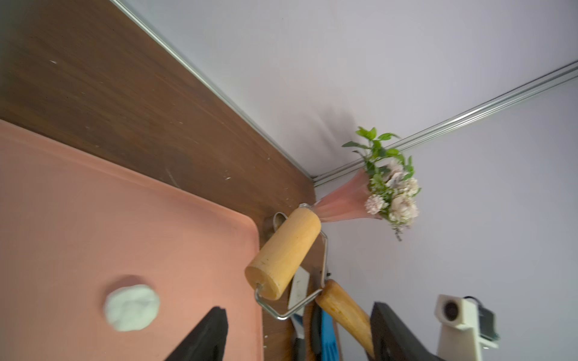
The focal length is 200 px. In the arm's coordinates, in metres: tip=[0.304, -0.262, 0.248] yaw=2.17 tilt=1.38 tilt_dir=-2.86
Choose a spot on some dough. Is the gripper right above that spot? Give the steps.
Dough: at (131, 307)
Spot straight below the gripper: (76, 343)
Error right in the image ≈ 0.023 m
Error up in the image ≈ 0.030 m
Image right, in the arm's axes = (cos(yaw), sin(yaw)) = (cos(2.17), sin(2.17)) = (-0.564, 0.826)
Image up, in the arm's axes = (-sin(yaw), cos(yaw)) = (-0.826, -0.564)
Move = error right × image right + error up × image up = 0.023 × (-0.564, 0.826) + 0.030 × (-0.826, -0.564) = (-0.038, 0.002) m
Target = tip + move = (0.304, -0.262) + (-0.038, 0.002) = (0.266, -0.260) m
Distance to move = √((-0.038)² + 0.002²) = 0.038 m
Lined up (within 0.02 m)? 0.038 ≥ 0.02, so no
